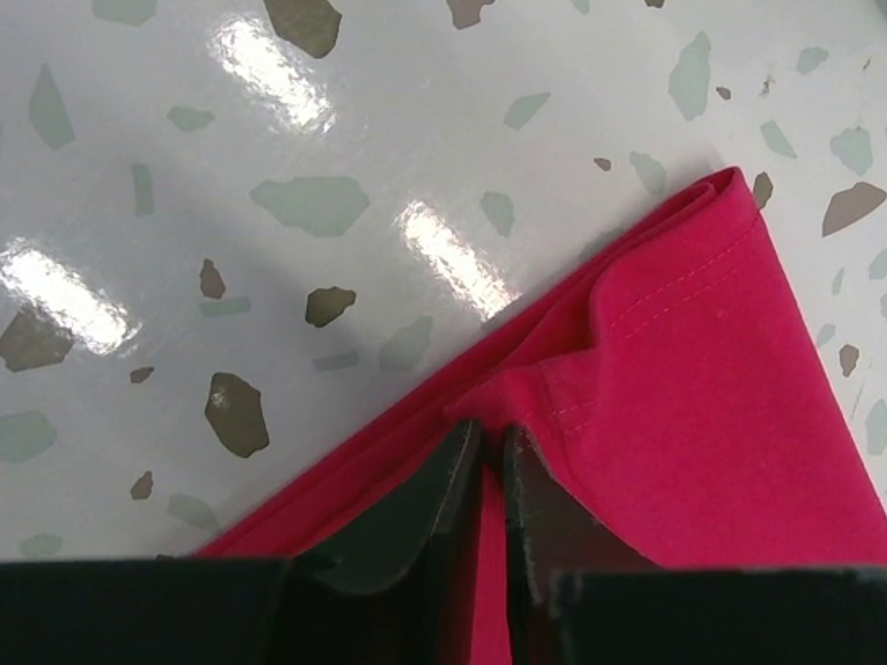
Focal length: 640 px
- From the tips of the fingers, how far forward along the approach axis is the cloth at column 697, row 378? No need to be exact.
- About 3 centimetres
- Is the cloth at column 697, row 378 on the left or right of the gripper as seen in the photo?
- Right
